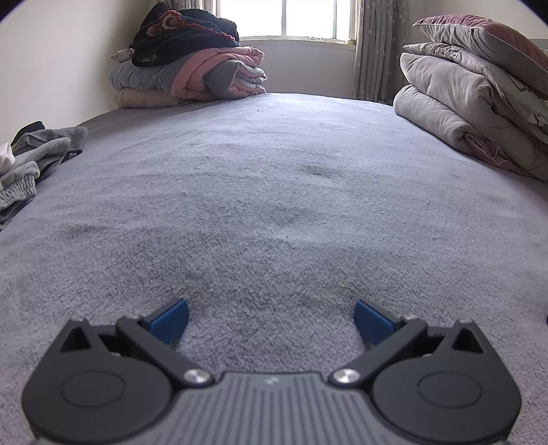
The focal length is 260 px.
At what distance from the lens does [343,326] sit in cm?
13.3

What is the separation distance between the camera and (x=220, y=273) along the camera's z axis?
0.540 ft

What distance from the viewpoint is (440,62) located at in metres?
0.55

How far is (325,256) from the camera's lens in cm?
18.2

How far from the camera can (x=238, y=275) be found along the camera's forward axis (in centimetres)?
16.4

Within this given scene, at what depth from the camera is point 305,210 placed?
23.4 cm

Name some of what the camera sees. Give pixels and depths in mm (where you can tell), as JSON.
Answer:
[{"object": "grey bed cover", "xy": [274, 191], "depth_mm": 263}, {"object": "window", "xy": [301, 18]}]

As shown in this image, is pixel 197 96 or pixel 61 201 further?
pixel 197 96

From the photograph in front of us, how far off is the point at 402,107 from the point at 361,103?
0.37m

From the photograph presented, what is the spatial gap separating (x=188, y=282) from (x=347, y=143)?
1.303 ft

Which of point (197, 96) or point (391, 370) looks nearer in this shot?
point (391, 370)

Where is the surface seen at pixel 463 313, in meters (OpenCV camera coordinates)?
(0.131, 0.050, 0.135)

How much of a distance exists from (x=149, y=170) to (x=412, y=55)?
104.8 cm

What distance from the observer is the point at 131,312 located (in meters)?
0.14

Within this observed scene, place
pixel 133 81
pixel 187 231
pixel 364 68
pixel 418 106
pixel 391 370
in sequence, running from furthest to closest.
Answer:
pixel 364 68, pixel 133 81, pixel 418 106, pixel 187 231, pixel 391 370

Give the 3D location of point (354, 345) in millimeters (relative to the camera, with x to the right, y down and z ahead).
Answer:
(44, 56, 123)

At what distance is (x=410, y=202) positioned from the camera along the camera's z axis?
258mm

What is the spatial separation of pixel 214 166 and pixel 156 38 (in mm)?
1039
